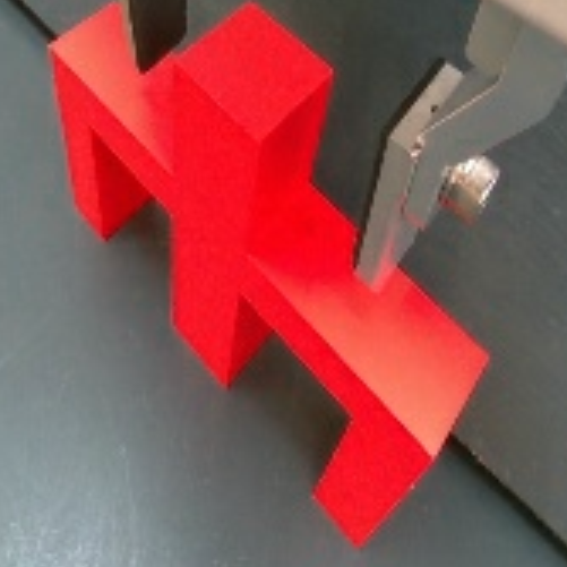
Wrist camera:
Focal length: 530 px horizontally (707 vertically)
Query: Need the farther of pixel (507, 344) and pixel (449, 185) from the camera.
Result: Pixel (507, 344)
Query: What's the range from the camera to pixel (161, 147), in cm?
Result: Around 16.1 cm
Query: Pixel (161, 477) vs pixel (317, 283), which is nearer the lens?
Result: Pixel (317, 283)
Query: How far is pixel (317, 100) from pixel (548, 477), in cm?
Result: Around 13.1 cm
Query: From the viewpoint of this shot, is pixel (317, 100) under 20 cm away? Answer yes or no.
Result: Yes
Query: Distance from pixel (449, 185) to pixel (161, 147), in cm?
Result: Around 8.5 cm
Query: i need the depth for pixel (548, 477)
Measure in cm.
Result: Around 19.5 cm
